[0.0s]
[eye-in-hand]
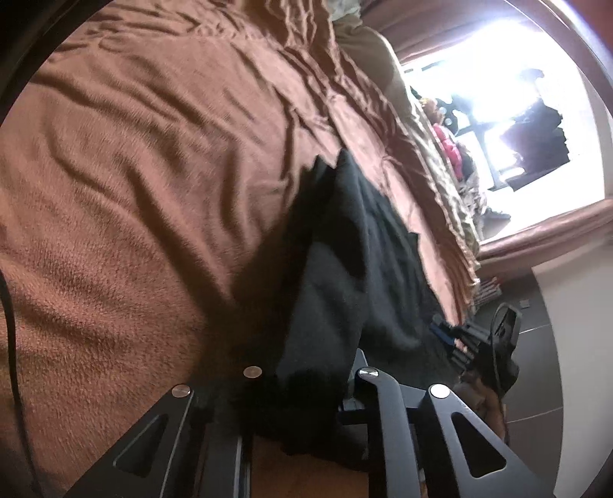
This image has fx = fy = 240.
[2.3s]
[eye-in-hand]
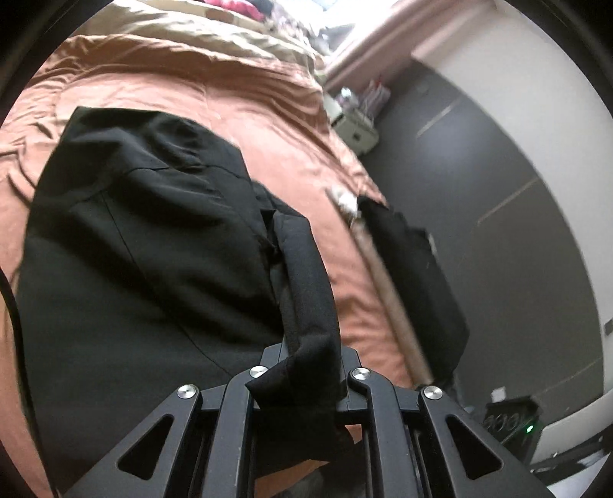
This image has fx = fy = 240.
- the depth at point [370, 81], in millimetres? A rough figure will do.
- I'd estimate 1239 mm.
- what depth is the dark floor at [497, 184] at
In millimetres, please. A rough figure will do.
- It's 905 mm away.
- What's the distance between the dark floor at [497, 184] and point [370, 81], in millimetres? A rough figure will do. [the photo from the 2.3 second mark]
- They're about 1084 mm apart.
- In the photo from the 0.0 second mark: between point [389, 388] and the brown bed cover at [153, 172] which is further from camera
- I'd go with the brown bed cover at [153, 172].
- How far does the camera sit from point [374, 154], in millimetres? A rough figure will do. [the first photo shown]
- It's roughly 545 mm from the lens.
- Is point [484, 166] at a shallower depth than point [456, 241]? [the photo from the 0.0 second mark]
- no
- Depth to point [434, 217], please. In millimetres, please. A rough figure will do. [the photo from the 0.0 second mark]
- About 762 mm from the camera.
